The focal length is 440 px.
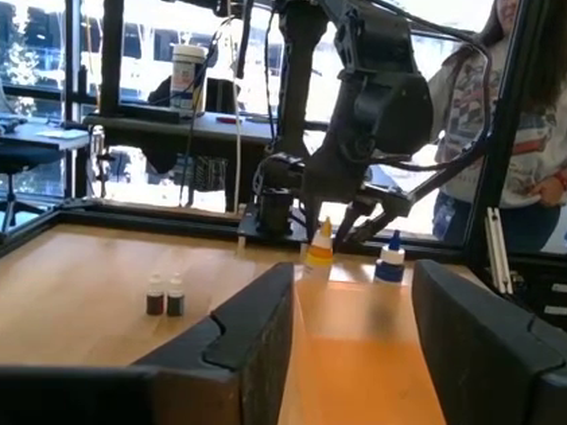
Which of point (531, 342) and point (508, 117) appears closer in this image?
point (531, 342)

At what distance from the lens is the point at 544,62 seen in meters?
1.12

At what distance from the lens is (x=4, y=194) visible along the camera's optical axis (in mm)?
3163

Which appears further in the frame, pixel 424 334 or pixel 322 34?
pixel 322 34

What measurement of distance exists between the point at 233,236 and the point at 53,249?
274mm

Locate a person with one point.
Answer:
(534, 93)

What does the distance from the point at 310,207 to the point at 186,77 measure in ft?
3.34

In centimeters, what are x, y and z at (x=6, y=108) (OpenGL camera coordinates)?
(-145.9, 55.1, -234.1)

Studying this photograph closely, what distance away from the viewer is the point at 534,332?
0.07 m

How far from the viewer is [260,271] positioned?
0.66 meters

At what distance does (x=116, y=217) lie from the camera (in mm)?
763

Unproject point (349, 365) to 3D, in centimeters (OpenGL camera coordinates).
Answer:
(6.8, -15.7, -44.6)

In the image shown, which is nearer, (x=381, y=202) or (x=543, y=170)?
(x=381, y=202)

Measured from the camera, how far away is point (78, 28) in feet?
10.46

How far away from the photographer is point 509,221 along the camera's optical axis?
136.6 centimetres

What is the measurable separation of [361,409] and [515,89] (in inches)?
23.17

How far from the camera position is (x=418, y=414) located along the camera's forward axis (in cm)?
38.3

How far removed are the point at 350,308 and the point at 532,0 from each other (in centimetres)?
56.8
